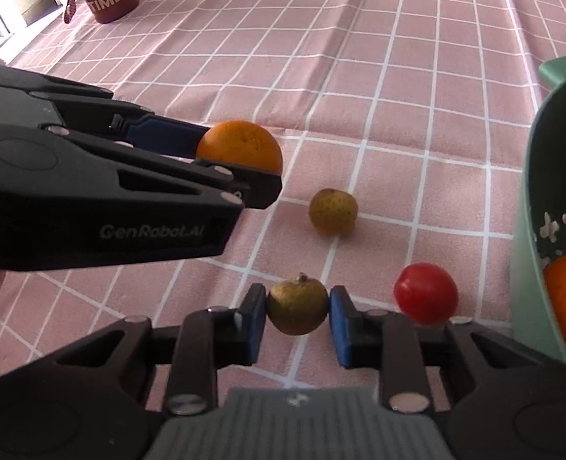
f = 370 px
Compute the depth of the pale green plastic bowl at <525, 218> in camera coordinates. 93 millimetres
Compute the depth of the surface at <462, 159> in camera coordinates. 201 millimetres
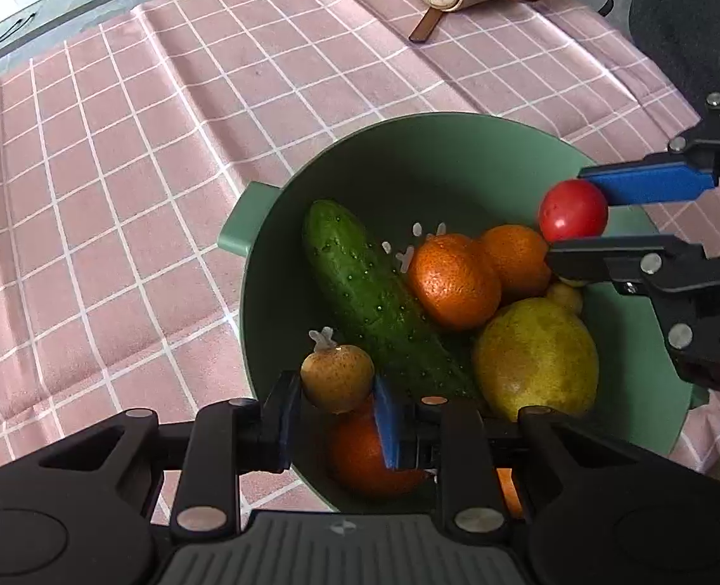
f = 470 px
Compute the depth of the surface at <365, 343> in camera coordinates. 192 millimetres
Compute the depth of the small yellow-brown fruit at <338, 377> in camera coordinates. 146 millimetres
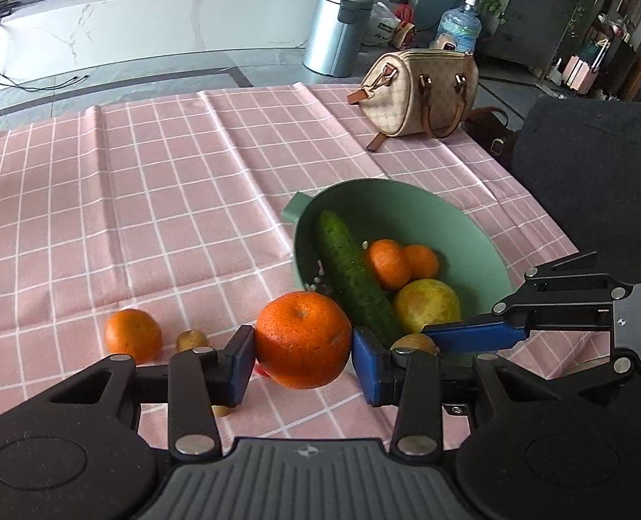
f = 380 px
Compute the depth of the dark chair at <610, 181> in camera coordinates. 415 millimetres
Compute the depth of the yellow pear at <427, 307> in camera coordinates. 292 millimetres
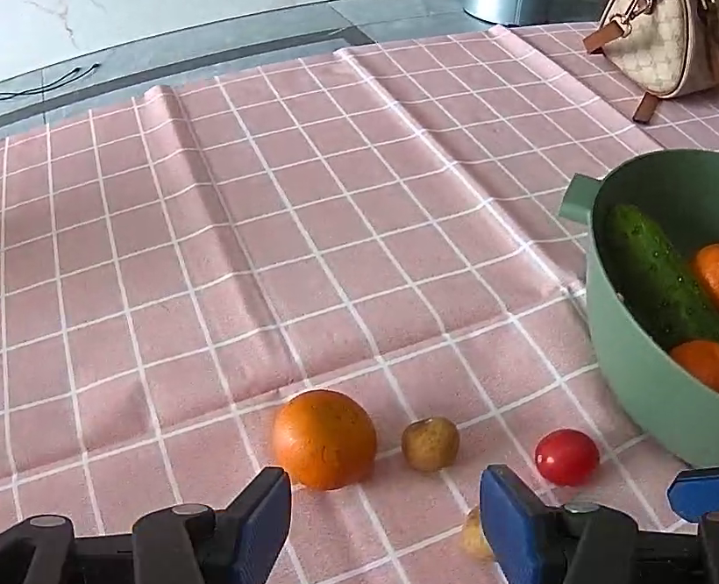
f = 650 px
Compute the depth of the surface at <168, 416> in camera coordinates. 297 millimetres
Compute the depth of the beige handbag at <695, 18> in camera coordinates. 479 millimetres
